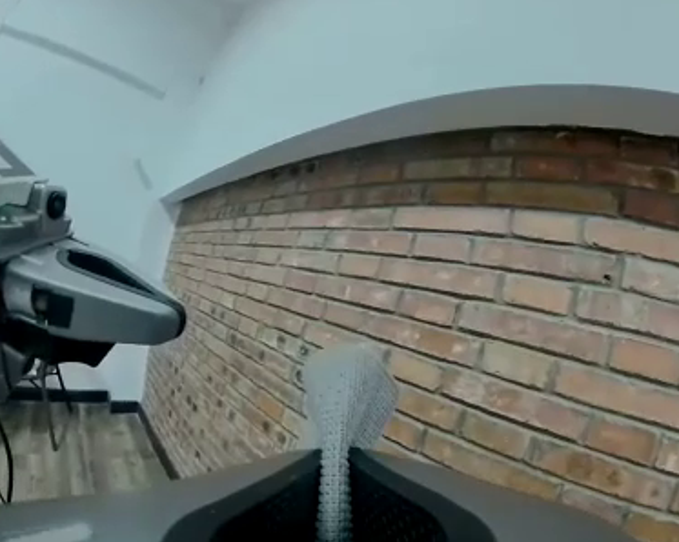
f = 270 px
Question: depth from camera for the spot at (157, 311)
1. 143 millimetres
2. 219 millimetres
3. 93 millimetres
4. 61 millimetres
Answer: 1

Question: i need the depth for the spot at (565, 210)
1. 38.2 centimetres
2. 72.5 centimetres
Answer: 1

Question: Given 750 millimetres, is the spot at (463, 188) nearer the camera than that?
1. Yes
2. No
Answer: 1

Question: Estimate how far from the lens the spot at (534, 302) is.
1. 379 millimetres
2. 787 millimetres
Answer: 1

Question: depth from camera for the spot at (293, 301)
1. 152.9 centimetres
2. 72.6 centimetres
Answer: 2

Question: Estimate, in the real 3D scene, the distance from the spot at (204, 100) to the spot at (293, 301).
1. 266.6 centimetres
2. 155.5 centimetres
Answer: 2

